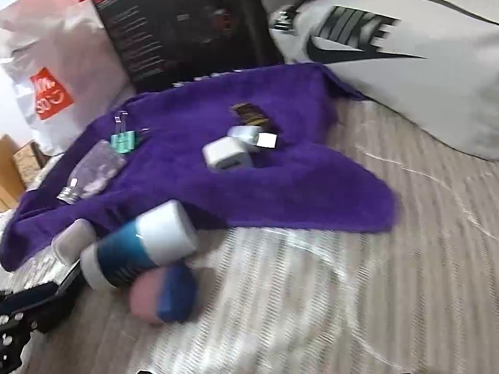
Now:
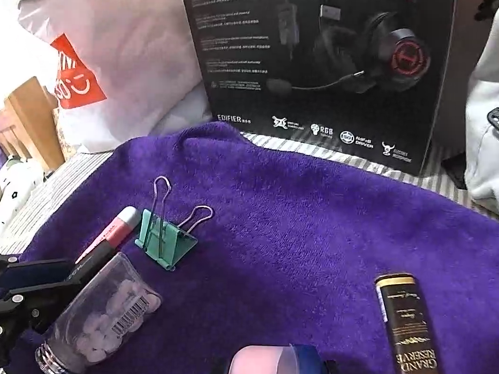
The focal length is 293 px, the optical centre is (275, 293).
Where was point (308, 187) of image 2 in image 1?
[193, 97]
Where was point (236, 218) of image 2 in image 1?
[161, 125]
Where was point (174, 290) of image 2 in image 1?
[133, 156]
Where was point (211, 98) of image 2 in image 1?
[136, 87]
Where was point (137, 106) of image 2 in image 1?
[93, 101]
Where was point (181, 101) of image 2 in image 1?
[119, 94]
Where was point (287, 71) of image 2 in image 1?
[173, 54]
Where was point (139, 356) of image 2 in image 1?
[118, 184]
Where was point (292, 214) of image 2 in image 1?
[189, 112]
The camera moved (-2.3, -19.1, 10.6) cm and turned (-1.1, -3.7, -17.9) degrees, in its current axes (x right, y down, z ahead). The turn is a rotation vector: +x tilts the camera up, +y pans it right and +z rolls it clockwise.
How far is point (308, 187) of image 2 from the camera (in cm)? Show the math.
Match in image 1: (193, 97)
Lens distortion: too large to triangulate
Depth ~ 17.6 cm
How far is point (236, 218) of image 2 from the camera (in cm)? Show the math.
Match in image 1: (161, 125)
Lens distortion: too large to triangulate
Depth ~ 19.0 cm
